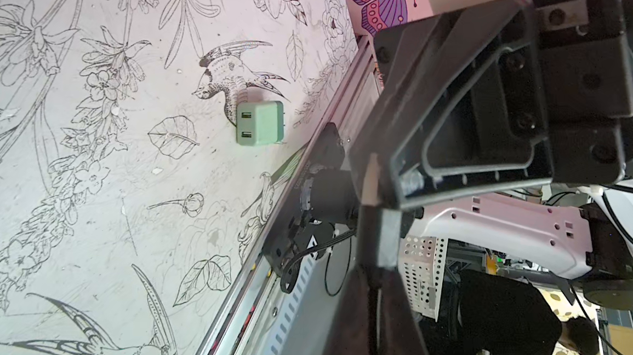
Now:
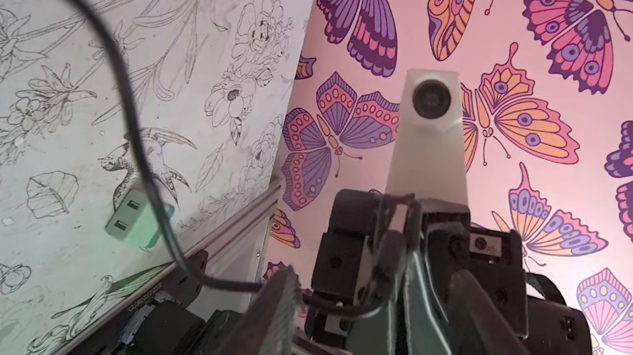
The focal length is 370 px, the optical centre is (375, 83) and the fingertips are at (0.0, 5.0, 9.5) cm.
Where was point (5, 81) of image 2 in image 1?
[62, 68]
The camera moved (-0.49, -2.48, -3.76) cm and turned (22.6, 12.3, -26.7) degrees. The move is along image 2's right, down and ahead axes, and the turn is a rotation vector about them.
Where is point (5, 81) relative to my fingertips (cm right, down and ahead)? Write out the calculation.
In image 1: (62, 68)
Lens distortion: small
With the camera's turn undone = (62, 68) rotated by (-22.6, -12.3, 26.7) degrees = (-78, 31)
Disparity in x = -78 - 5 = -83 px
Pixels from centre = -78 - 375 = -453 px
Depth = (focal length * move right - pixels from centre * move ahead) / disparity = (370 * (-0.49) - (-453) * (-3.76)) / (-83) = (-181.3 - 1703.28) / (-83) = -1884.58 / (-83) = 22.7 cm
Right of the camera = (x - centre x) * depth / focal length = (5 - 375) * 22.7 / 370 = -22.7 cm
Down from the camera = (y - centre y) * depth / focal length = (81 - 83) * 22.7 / 370 = -0.1 cm
Offset = (right, down, depth) - fingertips = (-22.7, -0.1, 22.7) - (0.0, 5.0, 9.5) = (-22.7, -5.1, 13.2) cm
Is that point where the fingertips would close? no
